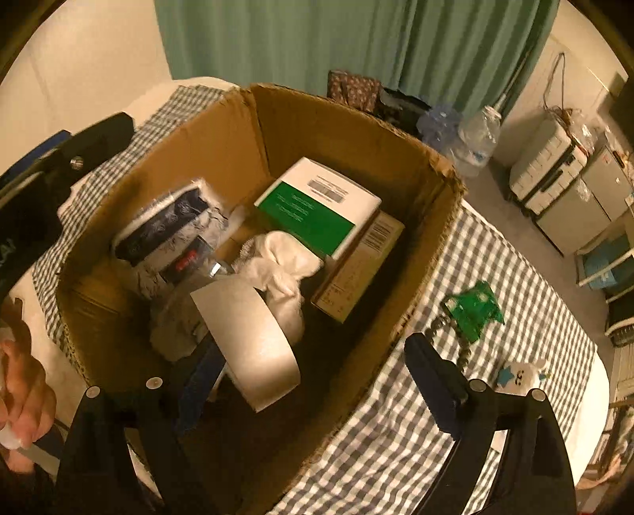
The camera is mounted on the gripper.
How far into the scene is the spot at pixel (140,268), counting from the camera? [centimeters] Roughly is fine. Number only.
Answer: 17
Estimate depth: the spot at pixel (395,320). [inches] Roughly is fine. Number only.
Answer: 5
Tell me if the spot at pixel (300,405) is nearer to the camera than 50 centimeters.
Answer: Yep
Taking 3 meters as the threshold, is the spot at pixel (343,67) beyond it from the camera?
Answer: Nope
